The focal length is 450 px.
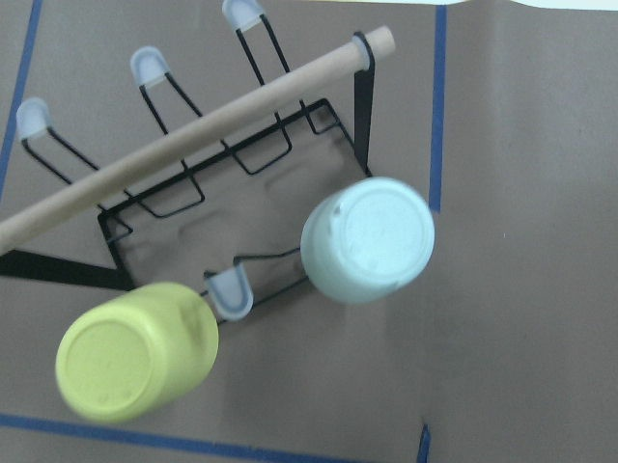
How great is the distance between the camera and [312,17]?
0.431 metres

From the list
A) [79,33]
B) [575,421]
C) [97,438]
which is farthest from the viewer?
[79,33]

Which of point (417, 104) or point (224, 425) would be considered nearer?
point (224, 425)

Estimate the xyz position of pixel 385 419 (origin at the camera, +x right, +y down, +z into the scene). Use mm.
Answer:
(61, 149, 362)

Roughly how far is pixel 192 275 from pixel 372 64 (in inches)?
9.69

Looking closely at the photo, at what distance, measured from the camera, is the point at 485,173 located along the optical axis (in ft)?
1.284

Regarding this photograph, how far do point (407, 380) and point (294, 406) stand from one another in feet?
0.309

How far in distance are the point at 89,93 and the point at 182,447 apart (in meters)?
0.337

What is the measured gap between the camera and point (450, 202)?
389 millimetres

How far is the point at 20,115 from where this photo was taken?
259mm

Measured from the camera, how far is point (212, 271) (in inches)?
15.49

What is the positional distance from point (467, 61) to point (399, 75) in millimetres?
64

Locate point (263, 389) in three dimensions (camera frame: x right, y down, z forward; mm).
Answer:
(-39, 129, 373)

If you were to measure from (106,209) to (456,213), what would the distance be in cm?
31.2

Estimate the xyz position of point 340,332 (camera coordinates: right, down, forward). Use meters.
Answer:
(0.026, 0.082, 0.377)

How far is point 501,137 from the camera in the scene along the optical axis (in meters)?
0.396

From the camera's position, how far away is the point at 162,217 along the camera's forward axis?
0.403 m

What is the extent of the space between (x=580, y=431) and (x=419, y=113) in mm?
292

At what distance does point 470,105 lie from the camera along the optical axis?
15.87 inches

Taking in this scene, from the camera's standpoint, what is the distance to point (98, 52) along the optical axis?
44.2 centimetres

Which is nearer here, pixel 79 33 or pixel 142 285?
pixel 142 285

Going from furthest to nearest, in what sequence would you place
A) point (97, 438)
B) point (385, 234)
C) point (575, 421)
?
point (97, 438) > point (575, 421) > point (385, 234)

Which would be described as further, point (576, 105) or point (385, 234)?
point (576, 105)
